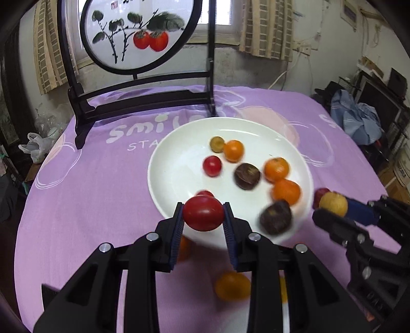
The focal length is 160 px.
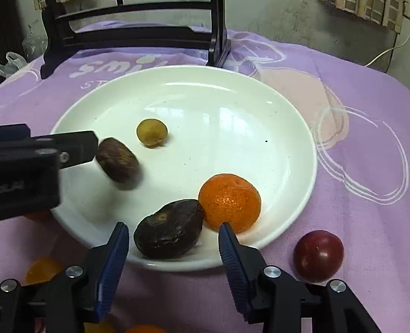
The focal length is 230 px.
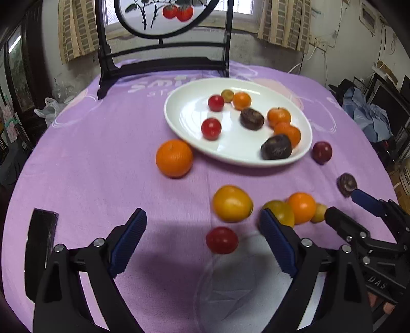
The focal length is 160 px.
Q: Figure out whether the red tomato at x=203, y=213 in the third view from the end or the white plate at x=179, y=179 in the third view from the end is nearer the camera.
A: red tomato
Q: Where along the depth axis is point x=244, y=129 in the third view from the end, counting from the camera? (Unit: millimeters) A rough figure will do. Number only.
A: 306
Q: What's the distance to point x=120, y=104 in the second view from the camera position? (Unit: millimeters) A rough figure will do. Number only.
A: 263
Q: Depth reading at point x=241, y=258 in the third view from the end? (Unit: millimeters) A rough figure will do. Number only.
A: 67
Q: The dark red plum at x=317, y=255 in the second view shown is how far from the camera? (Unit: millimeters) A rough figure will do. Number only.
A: 134
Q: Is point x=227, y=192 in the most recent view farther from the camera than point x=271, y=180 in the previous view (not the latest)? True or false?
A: false
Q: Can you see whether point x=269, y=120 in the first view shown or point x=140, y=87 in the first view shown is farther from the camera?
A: point x=140, y=87 in the first view shown
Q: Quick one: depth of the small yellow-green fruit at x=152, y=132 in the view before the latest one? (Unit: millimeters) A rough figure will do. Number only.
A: 211
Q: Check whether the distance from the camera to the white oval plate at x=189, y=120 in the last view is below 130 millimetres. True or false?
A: false
